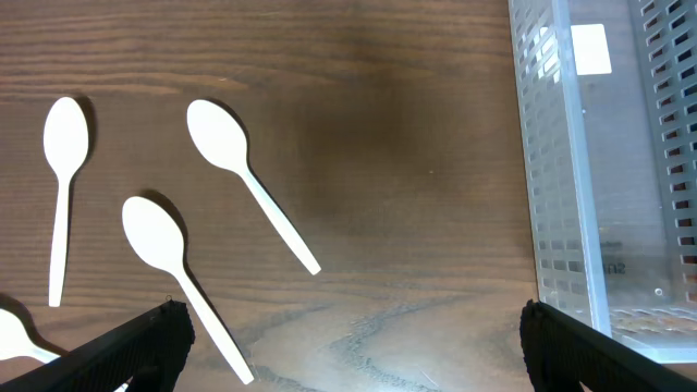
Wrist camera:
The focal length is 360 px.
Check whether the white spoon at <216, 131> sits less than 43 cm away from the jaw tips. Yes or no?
yes
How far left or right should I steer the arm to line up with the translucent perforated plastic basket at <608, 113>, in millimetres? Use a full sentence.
Relative to the jaws, the side-to-side position of the translucent perforated plastic basket at <608, 113> is 211 mm to the right.
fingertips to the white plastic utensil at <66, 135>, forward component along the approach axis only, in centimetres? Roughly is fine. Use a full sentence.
Depth-wise, along the approach, the white plastic utensil at <66, 135> lies in front of the fingers by 22 cm.
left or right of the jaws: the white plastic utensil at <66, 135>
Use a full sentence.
The white plastic utensil at <66, 135> is positioned to the gripper's left.
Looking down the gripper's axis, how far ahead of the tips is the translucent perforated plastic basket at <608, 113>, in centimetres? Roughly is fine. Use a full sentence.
The forward offset of the translucent perforated plastic basket at <608, 113> from the gripper's fingertips along the approach axis is 22 cm.
